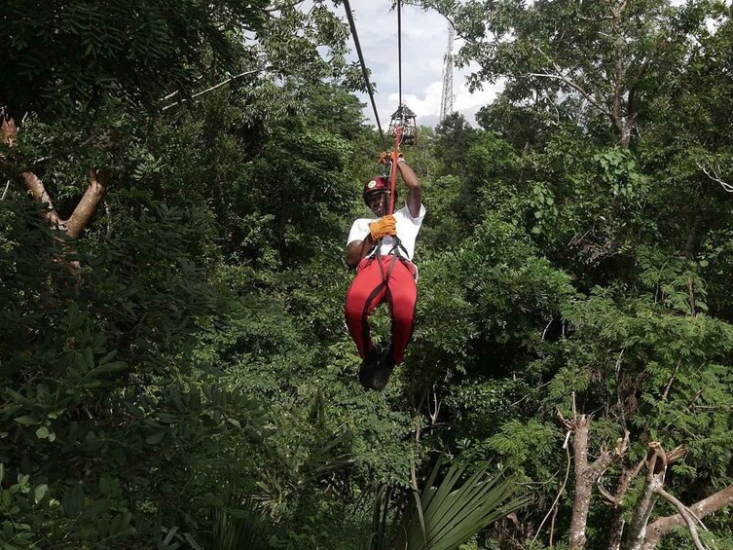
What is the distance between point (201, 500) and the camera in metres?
2.34

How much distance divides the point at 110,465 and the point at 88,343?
0.38 metres

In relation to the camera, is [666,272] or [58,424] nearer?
[58,424]

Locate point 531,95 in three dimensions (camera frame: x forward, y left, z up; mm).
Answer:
(12534, -3015, 3280)

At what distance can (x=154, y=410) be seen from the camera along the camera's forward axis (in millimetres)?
2556

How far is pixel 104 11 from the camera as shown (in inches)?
95.6

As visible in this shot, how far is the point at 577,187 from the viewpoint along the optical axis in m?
8.18

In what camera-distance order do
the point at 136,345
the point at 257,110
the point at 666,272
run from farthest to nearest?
the point at 257,110, the point at 666,272, the point at 136,345

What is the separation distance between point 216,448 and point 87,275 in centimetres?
84

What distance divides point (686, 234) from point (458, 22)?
520 centimetres

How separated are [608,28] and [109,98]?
369 inches

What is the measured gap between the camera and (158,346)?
2.51 meters

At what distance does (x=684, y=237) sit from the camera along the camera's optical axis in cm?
782

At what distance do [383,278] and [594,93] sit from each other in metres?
9.08

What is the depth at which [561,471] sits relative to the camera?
723cm

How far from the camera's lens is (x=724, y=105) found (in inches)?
286

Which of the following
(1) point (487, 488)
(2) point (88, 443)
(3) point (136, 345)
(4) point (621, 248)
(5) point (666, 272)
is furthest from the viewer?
(4) point (621, 248)

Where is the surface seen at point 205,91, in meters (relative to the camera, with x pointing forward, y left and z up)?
(8.71, 2.02, 2.30)

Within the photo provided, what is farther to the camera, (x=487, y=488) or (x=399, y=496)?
(x=399, y=496)

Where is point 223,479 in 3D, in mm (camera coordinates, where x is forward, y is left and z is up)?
(3237, 669, -957)

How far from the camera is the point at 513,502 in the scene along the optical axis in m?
3.94

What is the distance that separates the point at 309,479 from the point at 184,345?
96.6 inches

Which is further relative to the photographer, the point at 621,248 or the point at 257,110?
the point at 257,110
